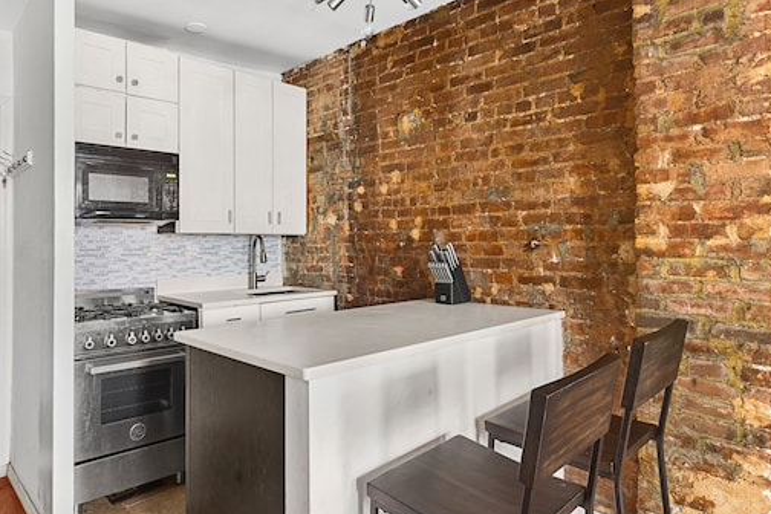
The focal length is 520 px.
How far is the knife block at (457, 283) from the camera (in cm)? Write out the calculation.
Edge pixels: (457, 265), (457, 304)
Physical size: about 20.4 cm
Size in pixels = 304 - 265 = 39 px
Distance = focal length * physical size / size in pixels = 520 * 20.4 / 39 = 272.0 cm
